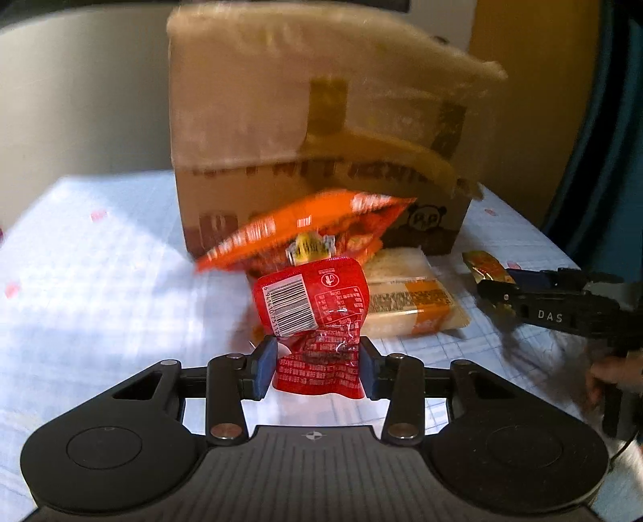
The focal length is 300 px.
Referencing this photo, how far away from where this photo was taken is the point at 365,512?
3.8cm

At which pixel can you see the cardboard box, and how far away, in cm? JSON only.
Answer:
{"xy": [306, 121], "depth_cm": 21.3}

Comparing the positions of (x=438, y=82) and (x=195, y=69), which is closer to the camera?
(x=195, y=69)

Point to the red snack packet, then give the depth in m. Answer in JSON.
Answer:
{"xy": [318, 325], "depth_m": 0.144}

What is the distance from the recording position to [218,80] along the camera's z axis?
7.13 inches

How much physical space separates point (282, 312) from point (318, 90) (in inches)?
6.52

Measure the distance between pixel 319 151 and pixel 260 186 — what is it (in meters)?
0.058

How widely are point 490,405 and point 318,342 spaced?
3.56 inches

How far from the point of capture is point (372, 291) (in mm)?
230

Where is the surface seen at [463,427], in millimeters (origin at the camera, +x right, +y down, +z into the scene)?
(35, 36, 57)

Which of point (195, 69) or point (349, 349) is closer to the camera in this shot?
point (349, 349)

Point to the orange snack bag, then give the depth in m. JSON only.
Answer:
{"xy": [289, 233], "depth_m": 0.183}

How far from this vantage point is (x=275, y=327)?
0.478 feet

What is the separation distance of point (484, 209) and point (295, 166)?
1.318 feet

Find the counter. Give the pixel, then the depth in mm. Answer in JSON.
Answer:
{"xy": [101, 281], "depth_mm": 246}

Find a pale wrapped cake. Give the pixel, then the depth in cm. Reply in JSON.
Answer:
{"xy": [410, 301], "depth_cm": 22.8}

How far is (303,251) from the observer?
0.608 ft

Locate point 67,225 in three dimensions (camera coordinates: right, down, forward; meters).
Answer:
(-0.341, -0.064, 0.311)

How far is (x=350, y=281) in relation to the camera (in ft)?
0.508

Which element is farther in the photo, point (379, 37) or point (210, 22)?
point (379, 37)

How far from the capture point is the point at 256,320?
23.7cm

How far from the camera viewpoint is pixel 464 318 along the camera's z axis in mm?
236
